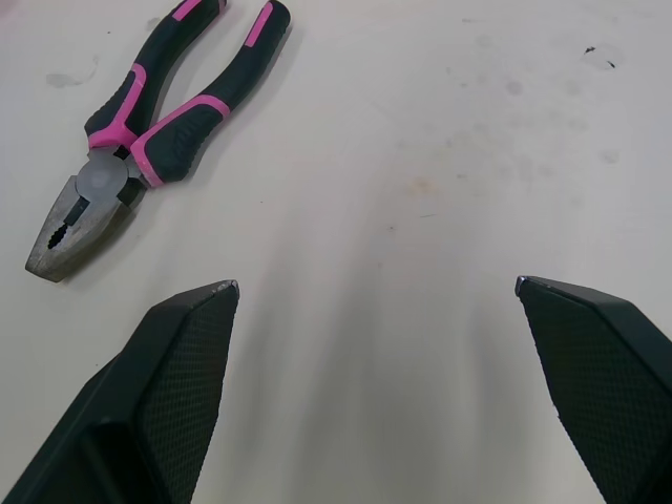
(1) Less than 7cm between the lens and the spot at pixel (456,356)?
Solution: No.
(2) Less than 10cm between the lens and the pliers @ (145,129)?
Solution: No.
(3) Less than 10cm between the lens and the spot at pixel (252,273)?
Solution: No.
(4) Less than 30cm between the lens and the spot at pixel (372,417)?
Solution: Yes.
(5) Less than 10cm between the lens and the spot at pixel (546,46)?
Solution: No.
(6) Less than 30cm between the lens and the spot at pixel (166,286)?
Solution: Yes.
